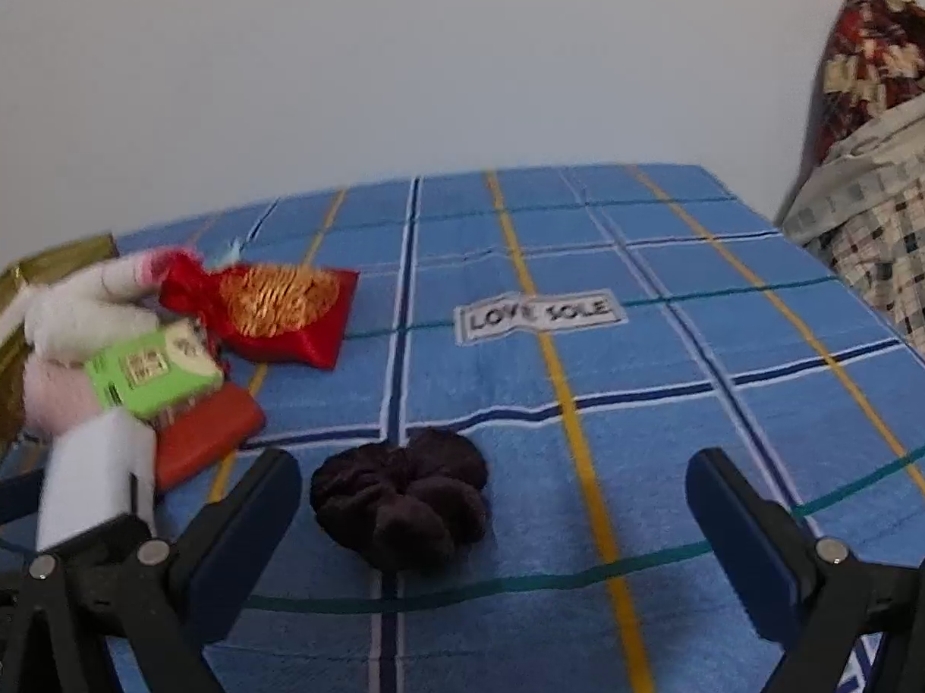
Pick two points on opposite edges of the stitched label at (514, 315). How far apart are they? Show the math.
Physical span ≈ 9.8 cm
Edge pixels: (454, 324), (619, 302)
Span in the image = √((619 − 454)² + (324 − 302)²) = 166 px
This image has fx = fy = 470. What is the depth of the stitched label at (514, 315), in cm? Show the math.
Distance = focal length × physical span / span in the image = 470 × 9.8 / 166 = 27.7 cm
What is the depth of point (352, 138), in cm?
45.3
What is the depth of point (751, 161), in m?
0.510
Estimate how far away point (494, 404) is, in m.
0.210
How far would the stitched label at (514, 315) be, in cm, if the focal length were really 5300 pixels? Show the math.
Distance = focal length × physical span / span in the image = 5300 × 9.8 / 166 = 312.9 cm
